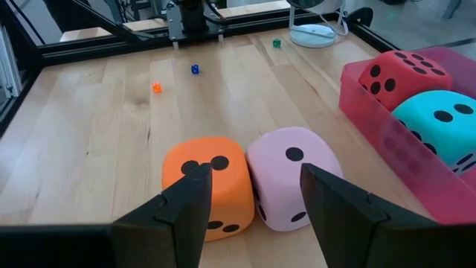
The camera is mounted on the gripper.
Q1. What's the planar correction from the current tool axis to the red die at <401, 74>?
A1. right 187 mm, up 19 mm

